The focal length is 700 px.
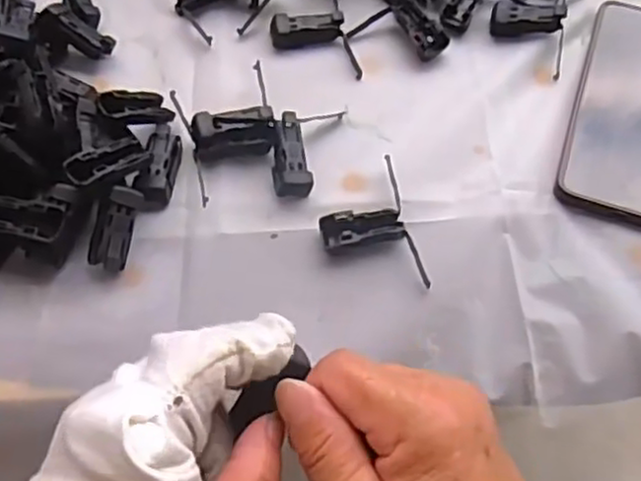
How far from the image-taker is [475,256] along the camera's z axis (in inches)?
15.45

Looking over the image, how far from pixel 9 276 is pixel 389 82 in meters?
0.259

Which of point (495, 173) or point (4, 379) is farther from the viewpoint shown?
point (495, 173)

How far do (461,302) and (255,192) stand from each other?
0.443ft

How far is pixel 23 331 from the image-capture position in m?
0.373

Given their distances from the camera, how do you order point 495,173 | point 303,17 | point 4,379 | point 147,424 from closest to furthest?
1. point 147,424
2. point 4,379
3. point 495,173
4. point 303,17

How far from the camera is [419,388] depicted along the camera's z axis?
0.788ft

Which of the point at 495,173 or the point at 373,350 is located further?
the point at 495,173

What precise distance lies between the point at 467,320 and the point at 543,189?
99mm

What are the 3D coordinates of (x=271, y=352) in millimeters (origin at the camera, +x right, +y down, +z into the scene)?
(-17, 39, 246)

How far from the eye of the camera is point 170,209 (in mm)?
411

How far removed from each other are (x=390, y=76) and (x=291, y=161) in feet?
0.337

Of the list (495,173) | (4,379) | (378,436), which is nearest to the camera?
(378,436)

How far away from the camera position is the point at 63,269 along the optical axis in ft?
1.280

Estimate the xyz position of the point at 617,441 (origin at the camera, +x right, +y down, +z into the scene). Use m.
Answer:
(0.154, 0.104, 0.367)

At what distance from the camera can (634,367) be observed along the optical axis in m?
0.369

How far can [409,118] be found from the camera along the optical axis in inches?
17.47

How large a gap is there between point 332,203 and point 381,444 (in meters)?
0.201

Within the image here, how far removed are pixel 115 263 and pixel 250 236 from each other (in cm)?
7.6

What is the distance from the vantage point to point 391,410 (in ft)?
0.767

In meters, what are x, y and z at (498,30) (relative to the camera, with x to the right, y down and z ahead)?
(0.120, -0.142, 0.474)

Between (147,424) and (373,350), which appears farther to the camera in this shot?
(373,350)

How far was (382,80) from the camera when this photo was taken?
460mm
